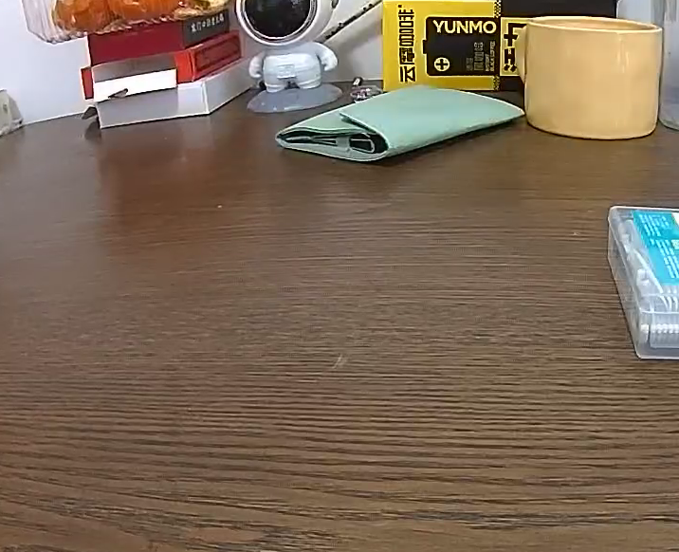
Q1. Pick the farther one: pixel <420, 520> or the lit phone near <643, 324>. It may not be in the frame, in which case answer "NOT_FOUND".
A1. NOT_FOUND

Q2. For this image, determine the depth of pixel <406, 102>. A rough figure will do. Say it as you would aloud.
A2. forty-nine centimetres

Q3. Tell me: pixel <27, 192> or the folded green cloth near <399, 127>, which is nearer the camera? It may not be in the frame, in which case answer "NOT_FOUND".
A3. the folded green cloth near <399, 127>

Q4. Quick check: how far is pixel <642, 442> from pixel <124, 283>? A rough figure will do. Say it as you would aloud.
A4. twenty-four centimetres

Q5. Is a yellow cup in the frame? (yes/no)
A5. yes

